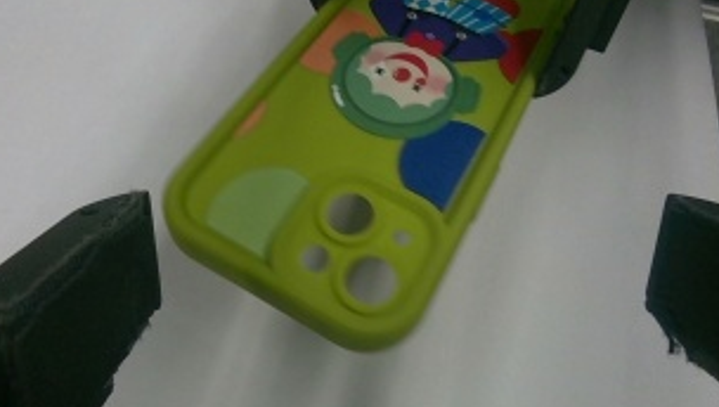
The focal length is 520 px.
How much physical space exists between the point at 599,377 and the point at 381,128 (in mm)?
128

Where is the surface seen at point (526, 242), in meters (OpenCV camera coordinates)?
(0.070, 0.016, 0.216)

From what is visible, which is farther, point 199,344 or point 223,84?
point 223,84

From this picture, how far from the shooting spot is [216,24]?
26.1 centimetres

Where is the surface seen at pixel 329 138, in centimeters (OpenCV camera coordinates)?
(-0.8, -1.9, 14.5)

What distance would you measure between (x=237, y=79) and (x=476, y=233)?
133mm

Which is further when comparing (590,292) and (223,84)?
(223,84)

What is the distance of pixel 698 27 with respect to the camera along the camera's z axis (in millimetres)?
285

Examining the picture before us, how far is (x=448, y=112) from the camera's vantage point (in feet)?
0.498

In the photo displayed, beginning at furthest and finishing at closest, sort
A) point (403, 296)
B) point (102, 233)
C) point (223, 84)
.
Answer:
point (223, 84) > point (403, 296) > point (102, 233)

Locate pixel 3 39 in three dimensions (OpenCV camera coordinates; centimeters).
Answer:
(-17.7, -8.2, 24.8)

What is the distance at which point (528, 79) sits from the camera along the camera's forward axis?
0.154 m

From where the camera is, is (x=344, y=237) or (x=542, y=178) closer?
(x=344, y=237)

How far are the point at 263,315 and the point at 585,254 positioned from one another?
134mm

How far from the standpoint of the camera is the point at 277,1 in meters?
0.271

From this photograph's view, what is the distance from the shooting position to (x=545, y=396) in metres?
0.189

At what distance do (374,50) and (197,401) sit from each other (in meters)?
0.133

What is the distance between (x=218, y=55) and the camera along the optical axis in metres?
0.251

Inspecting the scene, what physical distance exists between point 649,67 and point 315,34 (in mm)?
197

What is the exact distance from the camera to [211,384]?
183 mm

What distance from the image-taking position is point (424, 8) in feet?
0.568

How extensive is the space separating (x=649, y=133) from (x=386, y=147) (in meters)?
0.169

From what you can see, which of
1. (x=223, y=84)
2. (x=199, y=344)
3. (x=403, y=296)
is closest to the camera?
(x=403, y=296)
